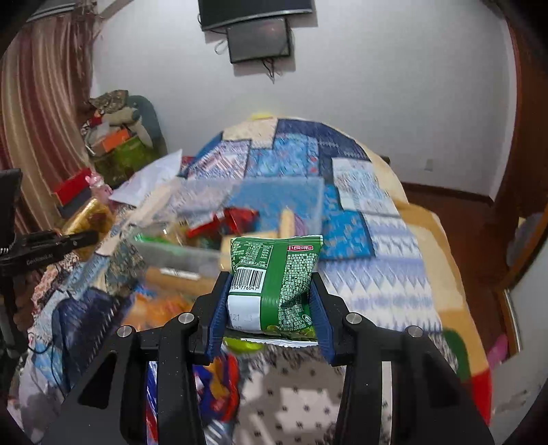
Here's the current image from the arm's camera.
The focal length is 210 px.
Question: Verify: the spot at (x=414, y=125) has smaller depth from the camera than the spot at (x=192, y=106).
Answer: Yes.

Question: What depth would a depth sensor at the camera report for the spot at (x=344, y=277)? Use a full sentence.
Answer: The spot at (x=344, y=277) lies at roughly 0.250 m from the camera.

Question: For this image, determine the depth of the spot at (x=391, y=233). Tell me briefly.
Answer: The spot at (x=391, y=233) is at a depth of 0.289 m.

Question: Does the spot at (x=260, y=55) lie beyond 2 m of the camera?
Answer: No.

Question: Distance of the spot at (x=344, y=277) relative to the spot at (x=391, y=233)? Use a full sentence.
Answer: The Euclidean distance from the spot at (x=391, y=233) to the spot at (x=344, y=277) measures 0.117 m.

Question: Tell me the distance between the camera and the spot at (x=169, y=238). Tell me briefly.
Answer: The depth of the spot at (x=169, y=238) is 0.264 m.

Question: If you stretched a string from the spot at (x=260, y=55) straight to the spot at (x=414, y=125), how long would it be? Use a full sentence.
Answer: As the crow flies, the spot at (x=260, y=55) to the spot at (x=414, y=125) is 1.124 m.

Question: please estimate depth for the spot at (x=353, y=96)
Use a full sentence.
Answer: In camera coordinates, the spot at (x=353, y=96) has a depth of 1.101 m.

